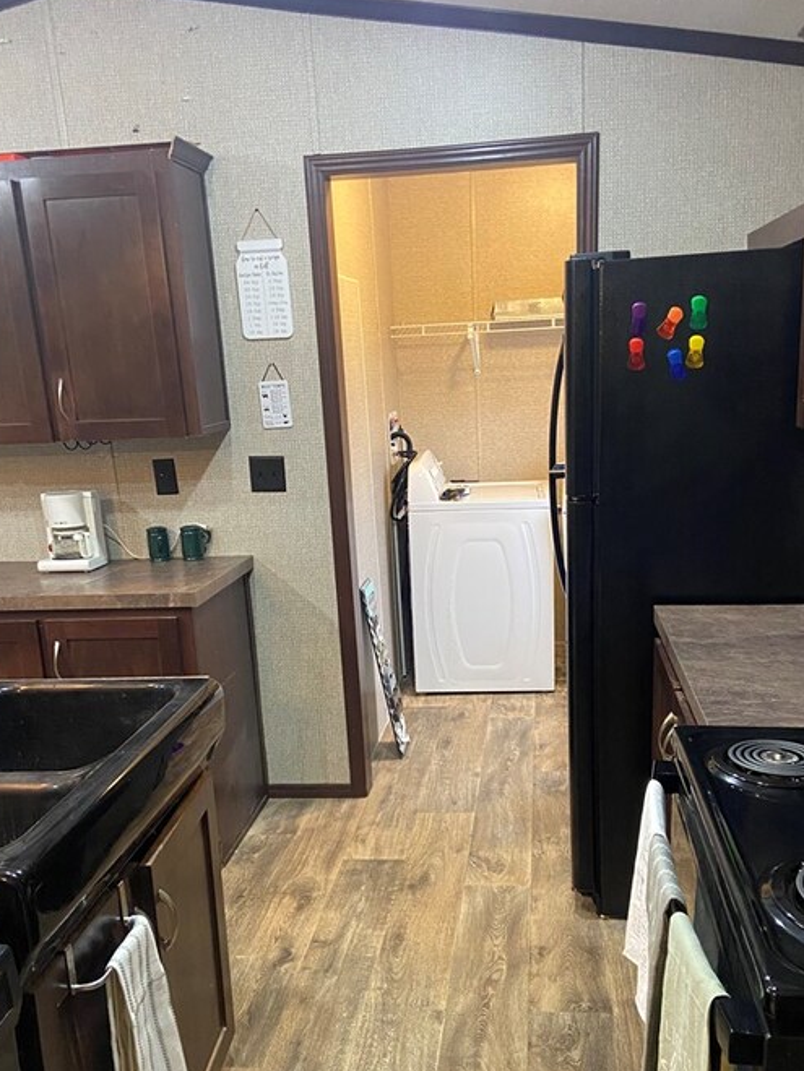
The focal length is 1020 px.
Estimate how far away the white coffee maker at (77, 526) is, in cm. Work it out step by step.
Opposite edges: (73, 490), (73, 572)
Actual size ~ 26.5 cm
Size in the image = 572 - 490 = 82 px
Depth = focal length * actual size / size in the image = 1020 * 26.5 / 82 = 329.6 cm
